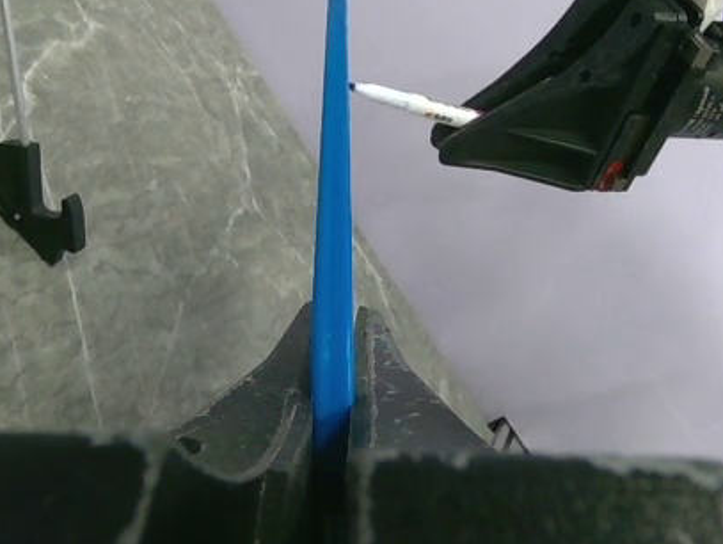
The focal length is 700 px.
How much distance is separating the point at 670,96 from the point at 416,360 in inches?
17.59

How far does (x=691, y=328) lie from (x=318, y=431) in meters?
0.72

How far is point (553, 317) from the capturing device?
2.514 ft

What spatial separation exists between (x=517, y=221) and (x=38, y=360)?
53.7 centimetres

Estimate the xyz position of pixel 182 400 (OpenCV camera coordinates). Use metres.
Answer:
(-0.106, 0.076, 0.416)

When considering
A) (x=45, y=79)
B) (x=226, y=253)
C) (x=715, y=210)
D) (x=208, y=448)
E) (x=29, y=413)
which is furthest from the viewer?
(x=715, y=210)

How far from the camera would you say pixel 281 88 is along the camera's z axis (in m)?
0.81

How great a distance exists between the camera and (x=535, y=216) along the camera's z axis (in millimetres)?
753

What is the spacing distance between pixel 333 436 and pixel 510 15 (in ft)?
2.35

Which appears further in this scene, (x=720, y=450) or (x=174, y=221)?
(x=720, y=450)

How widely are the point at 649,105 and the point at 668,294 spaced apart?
1.483 ft

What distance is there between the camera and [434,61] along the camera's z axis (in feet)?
2.49

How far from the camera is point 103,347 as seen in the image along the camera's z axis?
39.0 centimetres

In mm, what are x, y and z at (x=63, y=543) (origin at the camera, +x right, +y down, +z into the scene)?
(-14, 13, 33)

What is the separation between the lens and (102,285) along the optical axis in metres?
0.41

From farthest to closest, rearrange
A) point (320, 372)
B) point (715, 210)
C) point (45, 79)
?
1. point (715, 210)
2. point (45, 79)
3. point (320, 372)

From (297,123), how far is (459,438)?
75.7 cm

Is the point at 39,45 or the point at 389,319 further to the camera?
the point at 389,319

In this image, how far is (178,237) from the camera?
49.9cm

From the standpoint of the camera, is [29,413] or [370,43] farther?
[370,43]

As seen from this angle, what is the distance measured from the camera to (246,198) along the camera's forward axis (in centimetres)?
60.9

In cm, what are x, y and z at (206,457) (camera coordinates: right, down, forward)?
(-1.6, 1.9, 7.3)

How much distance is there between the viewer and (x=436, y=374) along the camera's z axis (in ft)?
2.42
